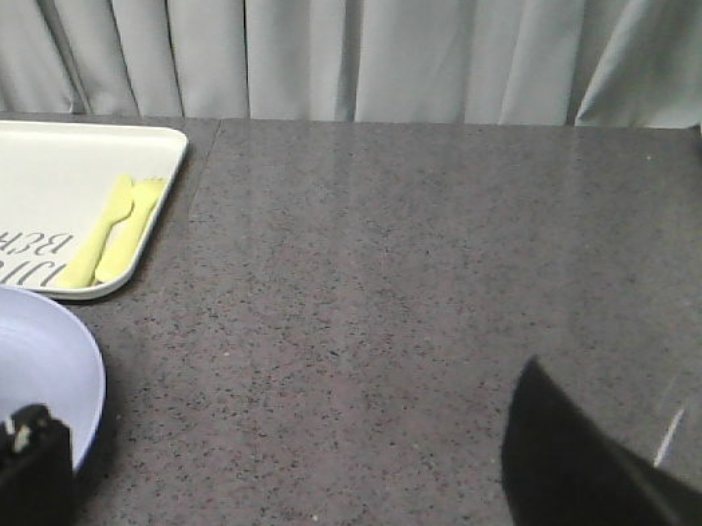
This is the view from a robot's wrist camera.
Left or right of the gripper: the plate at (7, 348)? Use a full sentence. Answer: For alignment with the plate at (7, 348), the direction of travel is left.
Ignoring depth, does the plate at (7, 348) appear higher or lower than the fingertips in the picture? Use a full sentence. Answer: In the picture, the plate at (7, 348) appears higher than the fingertips.
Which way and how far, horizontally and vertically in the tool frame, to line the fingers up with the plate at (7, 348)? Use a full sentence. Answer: It's 16.6 cm to the left and 12.0 cm down in the gripper's frame.
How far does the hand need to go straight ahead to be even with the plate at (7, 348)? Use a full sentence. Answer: Along where the gripper points, the separation between its tips and the plate at (7, 348) is 26.5 cm.
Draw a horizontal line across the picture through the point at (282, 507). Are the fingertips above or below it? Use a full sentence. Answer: The fingertips appear above the point at (282, 507) in the picture.
